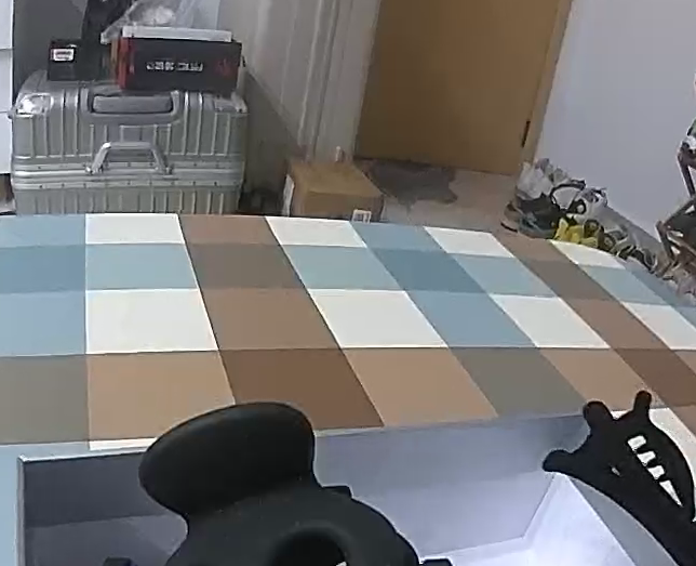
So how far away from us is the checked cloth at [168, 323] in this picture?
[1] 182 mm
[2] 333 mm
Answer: 2
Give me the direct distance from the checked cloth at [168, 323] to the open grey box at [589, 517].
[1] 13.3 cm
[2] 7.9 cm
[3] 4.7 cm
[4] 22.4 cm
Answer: 4
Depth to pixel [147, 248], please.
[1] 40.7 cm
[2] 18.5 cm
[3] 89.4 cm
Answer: 1
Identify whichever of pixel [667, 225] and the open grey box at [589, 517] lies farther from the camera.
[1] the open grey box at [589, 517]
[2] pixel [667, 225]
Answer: 2
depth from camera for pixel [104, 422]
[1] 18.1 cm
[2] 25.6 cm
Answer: 2
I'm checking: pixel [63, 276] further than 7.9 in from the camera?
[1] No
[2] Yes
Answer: 2
